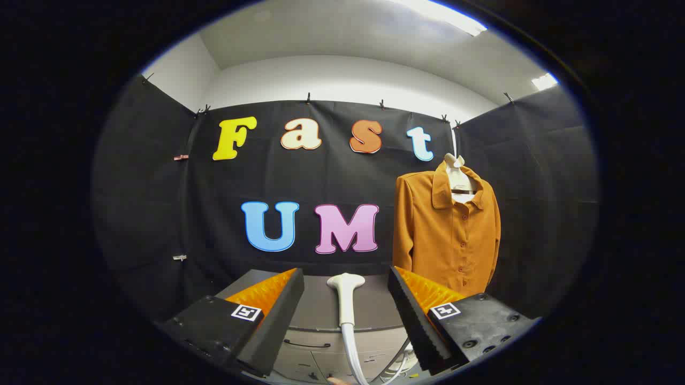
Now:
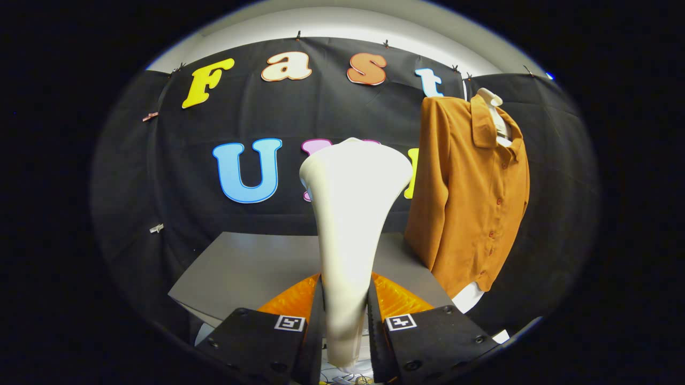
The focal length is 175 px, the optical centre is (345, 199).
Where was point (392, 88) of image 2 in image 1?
[387, 153]
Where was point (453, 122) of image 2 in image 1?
[416, 195]
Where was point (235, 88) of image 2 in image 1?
[260, 151]
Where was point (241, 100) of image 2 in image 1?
[265, 165]
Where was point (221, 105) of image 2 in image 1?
[247, 164]
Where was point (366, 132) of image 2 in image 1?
[366, 197]
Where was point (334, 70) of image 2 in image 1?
[339, 139]
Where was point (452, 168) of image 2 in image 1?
[415, 227]
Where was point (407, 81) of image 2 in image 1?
[400, 145]
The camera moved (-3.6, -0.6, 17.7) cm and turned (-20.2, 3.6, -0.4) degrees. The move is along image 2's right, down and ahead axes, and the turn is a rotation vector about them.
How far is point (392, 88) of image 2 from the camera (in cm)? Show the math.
In image 1: (387, 153)
Lens distortion: too large to triangulate
Depth ≈ 70.0 cm
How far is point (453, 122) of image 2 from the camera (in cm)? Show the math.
In image 1: (416, 195)
Lens distortion: too large to triangulate
Depth ≈ 25.1 cm
